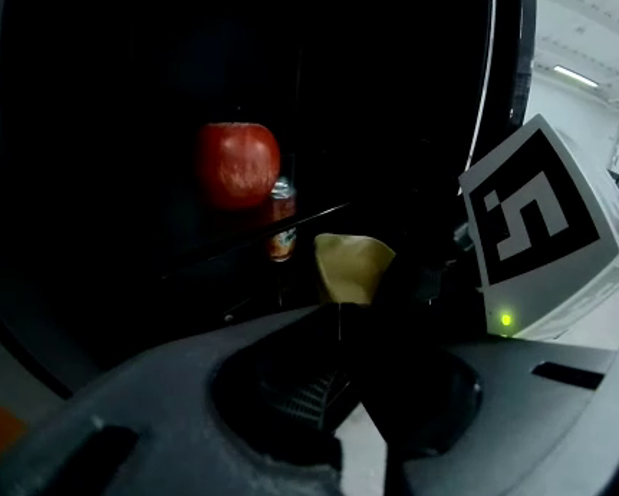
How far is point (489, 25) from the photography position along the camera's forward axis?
0.108 metres

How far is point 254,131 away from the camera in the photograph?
0.486 ft

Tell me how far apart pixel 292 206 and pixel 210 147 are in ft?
0.563

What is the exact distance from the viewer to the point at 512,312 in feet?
0.226

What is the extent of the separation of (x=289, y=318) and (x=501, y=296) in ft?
0.316

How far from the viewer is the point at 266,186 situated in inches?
6.61

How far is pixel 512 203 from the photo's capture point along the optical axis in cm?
7.3

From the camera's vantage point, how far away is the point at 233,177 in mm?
148

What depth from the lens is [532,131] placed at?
0.191ft

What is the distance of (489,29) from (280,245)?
39.3cm

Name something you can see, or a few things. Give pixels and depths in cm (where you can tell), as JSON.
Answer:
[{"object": "can", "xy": [283, 220]}, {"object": "apple", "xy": [237, 163], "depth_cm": 14.5}, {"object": "container", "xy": [349, 265]}]

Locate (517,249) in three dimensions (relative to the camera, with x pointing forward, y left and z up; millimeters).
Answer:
(69, -88, -5)

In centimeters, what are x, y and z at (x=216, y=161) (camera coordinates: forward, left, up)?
(14.2, 6.8, 5.9)

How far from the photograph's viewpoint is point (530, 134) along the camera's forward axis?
59 mm
